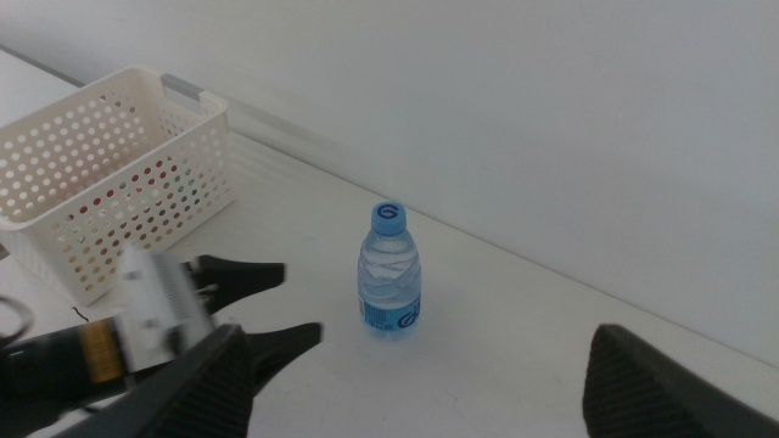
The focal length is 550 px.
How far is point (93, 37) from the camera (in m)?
0.927
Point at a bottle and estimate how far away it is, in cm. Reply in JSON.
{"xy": [390, 279], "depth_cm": 51.4}
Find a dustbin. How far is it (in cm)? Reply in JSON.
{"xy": [110, 183], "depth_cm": 55.3}
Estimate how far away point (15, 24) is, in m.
1.058
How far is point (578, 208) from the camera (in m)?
0.587
